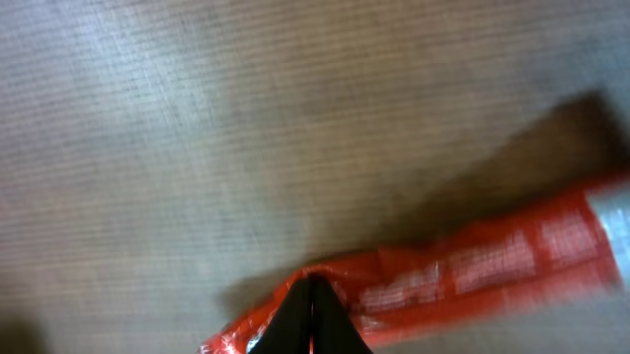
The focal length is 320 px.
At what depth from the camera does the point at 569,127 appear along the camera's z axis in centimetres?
7.9

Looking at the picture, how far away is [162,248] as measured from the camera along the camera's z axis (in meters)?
0.107

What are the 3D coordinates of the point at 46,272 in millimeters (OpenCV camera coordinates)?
(-99, 36, 118)

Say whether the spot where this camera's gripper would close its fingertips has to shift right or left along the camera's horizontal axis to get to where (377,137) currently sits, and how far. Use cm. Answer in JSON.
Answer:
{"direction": "right", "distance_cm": 1.8}

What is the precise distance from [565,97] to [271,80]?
7.3cm

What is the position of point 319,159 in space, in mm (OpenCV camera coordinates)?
(2, -4, 90)

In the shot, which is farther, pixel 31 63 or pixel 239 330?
pixel 239 330

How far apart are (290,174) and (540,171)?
0.067 metres

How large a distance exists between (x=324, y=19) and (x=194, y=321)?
0.110 m

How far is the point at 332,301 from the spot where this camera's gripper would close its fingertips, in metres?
0.020

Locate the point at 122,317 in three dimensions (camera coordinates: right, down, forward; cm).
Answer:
(-7.3, 5.4, 12.1)

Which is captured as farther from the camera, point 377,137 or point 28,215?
point 28,215

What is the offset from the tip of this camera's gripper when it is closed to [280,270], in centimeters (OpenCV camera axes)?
(-1.0, -0.4, 1.0)

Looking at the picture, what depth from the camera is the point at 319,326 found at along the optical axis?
0.065m

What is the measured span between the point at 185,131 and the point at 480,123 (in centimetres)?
8.0

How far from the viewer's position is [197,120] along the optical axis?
0.296 ft

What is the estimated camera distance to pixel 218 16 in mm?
80

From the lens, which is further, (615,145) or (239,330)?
(239,330)

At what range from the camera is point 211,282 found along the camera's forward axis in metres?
0.110

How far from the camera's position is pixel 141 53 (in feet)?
0.281

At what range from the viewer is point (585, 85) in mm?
75

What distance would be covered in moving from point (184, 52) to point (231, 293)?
7.8cm

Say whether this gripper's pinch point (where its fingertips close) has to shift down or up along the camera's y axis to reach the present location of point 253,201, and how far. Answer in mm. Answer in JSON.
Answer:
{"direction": "up", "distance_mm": 27}

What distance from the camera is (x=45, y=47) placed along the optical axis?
88 millimetres

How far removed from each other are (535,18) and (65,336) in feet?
0.627
